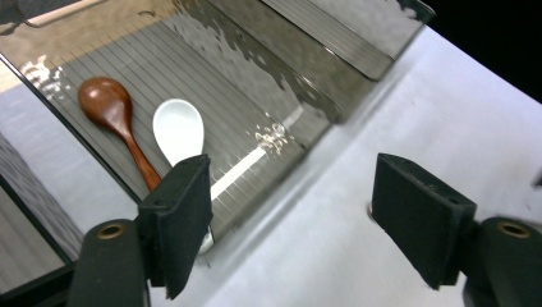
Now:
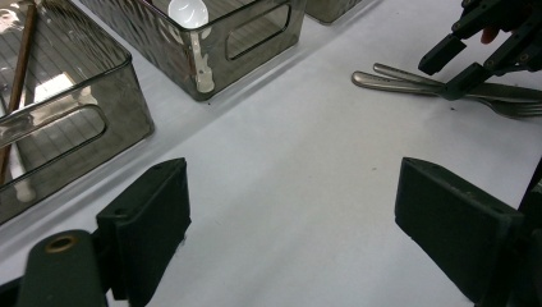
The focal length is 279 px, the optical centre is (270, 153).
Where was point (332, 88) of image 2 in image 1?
[348, 228]
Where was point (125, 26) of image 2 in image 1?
[99, 161]
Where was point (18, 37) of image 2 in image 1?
out of view
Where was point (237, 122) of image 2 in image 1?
[242, 293]
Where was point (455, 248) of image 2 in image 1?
on the gripper
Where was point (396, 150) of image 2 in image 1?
out of view
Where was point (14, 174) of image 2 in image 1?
out of view
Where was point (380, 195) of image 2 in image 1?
out of view
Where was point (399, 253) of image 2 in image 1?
out of view
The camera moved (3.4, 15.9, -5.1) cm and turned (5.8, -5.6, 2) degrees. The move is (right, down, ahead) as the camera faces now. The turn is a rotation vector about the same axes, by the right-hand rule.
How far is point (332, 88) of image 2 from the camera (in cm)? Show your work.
Match in image 1: (348, 228)
Lens distortion: small
With the camera's turn undone = (348, 228) rotated by (-5.8, 5.6, -2) degrees = (385, 259)
Shift in y = 259 - 88 = 171 px
Pixels from centre = 259 - 153 = 106 px
Depth = (focal length × move down - pixels from centre × move ahead) / shift = (279 × 15.9 - 106 × (-5.1)) / 171 = (4436.1 - (-540.6)) / 171 = 4976.7 / 171 = 29.1 cm
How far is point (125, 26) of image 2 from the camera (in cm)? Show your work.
Match in image 1: (99, 161)
Lens distortion: small
With the camera's turn undone = (99, 161) rotated by (-5.8, 5.6, -2) degrees = (134, 194)
Shift in y = 194 - 26 = 168 px
Pixels from centre = 194 - 153 = 41 px
Depth = (focal length × move down - pixels from centre × move ahead) / shift = (279 × 15.9 - 41 × (-5.1)) / 168 = (4436.1 - (-209.1)) / 168 = 4645.2 / 168 = 27.6 cm
